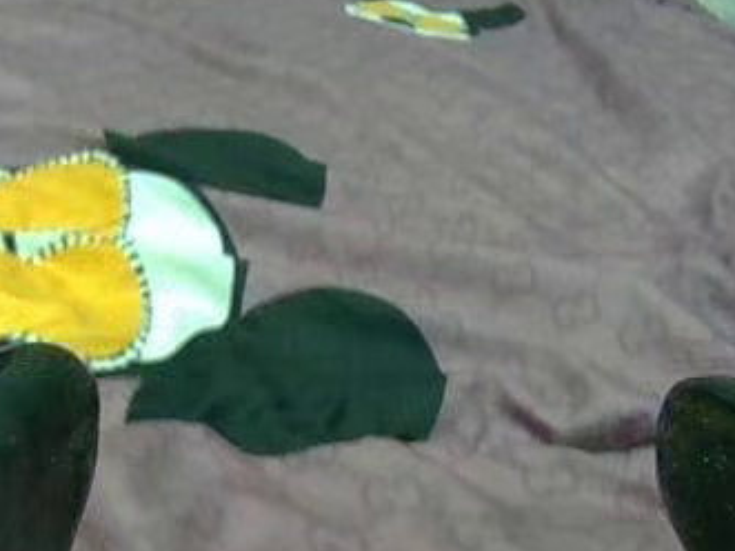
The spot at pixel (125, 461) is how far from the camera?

22.8 cm

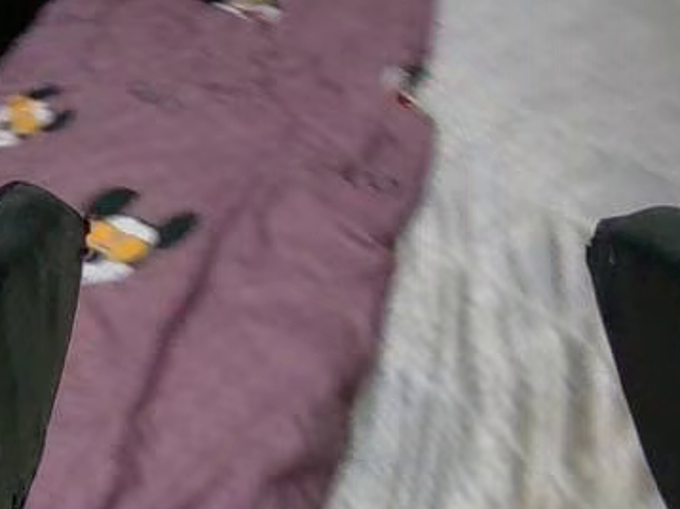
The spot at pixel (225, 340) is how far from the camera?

56.1 cm

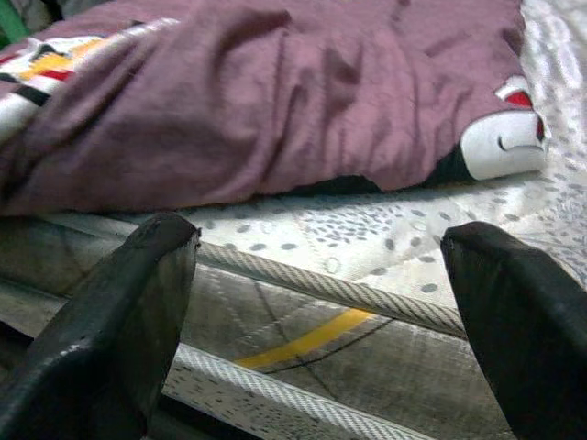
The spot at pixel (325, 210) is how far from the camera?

23.8 cm

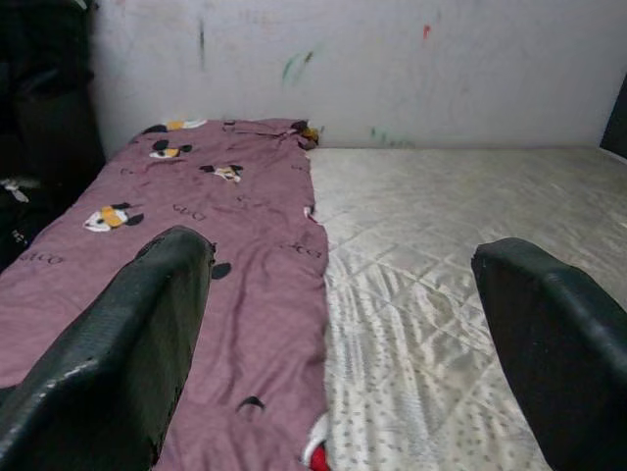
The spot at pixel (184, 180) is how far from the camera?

107.9 cm

